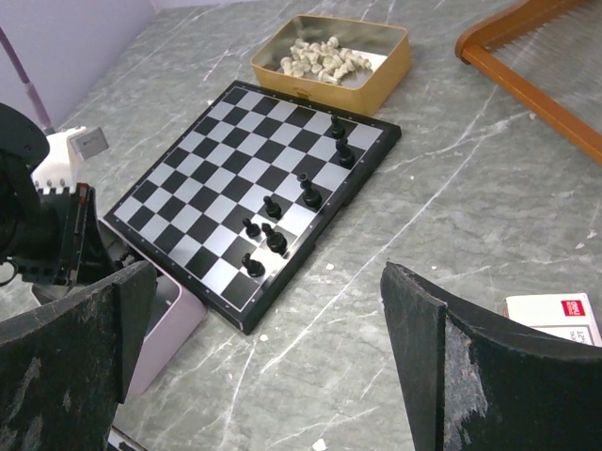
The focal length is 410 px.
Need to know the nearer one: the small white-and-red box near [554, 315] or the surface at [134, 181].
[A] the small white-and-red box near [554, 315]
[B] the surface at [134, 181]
[A]
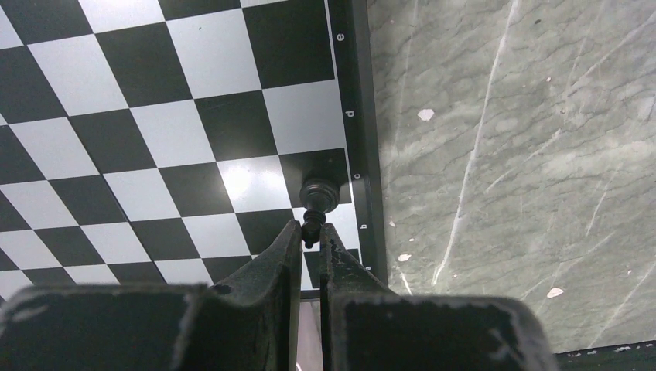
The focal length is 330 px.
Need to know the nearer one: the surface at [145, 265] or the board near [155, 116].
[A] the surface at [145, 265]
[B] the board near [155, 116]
[B]
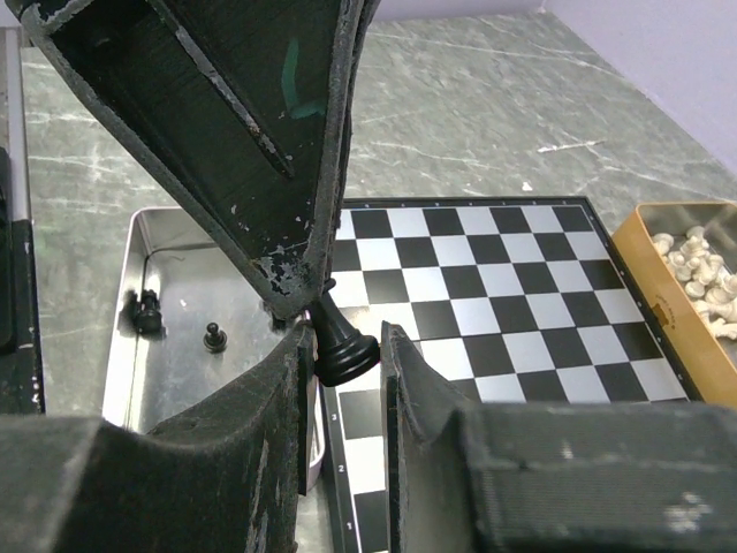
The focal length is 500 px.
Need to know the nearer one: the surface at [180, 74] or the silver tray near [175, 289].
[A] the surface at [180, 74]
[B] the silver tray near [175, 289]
[A]
